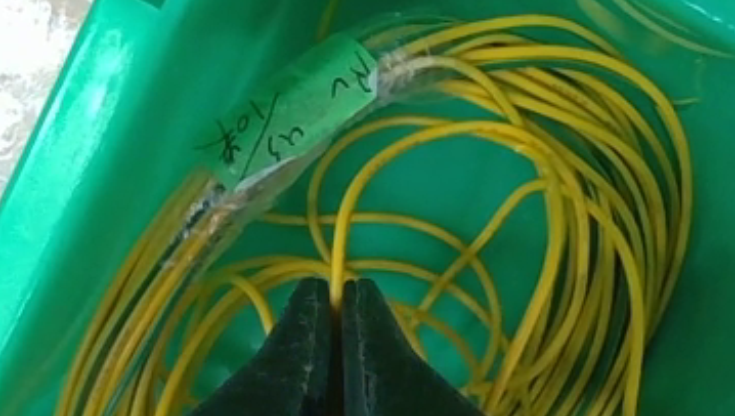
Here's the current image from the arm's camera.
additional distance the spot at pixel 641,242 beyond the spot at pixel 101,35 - 6.7 centimetres
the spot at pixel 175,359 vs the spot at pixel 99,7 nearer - the spot at pixel 99,7
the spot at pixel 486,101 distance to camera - 15.0 centimetres
